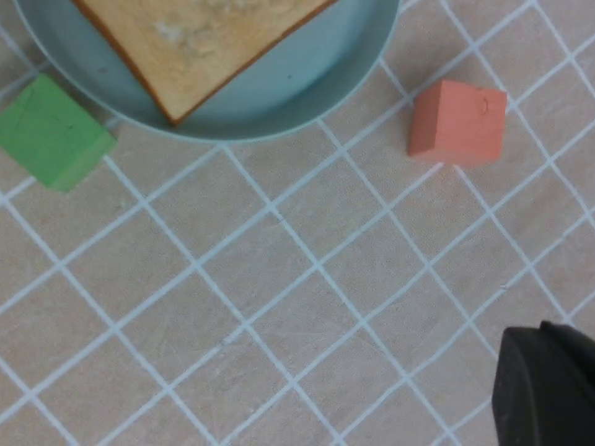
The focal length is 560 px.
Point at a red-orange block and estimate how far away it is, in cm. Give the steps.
Position in the image: (458, 121)
Edges: (412, 117), (504, 130)
Apparent span = sqrt((504 - 412)**2 + (130 - 117)**2) = 93 px
Real span ~ 4.8 cm
Depth = focal length * real span / apparent span = 560 * 4.8 / 93 = 28.9 cm
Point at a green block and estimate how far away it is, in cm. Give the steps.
Position in the image: (48, 132)
Edges: (13, 101), (90, 171)
Apparent span = sqrt((90 - 13)**2 + (171 - 101)**2) = 104 px
Real span ~ 4.4 cm
Depth = focal length * real span / apparent span = 560 * 4.4 / 104 = 23.7 cm
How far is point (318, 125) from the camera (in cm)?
29.9
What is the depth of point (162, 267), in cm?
28.2
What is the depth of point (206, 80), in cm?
26.5
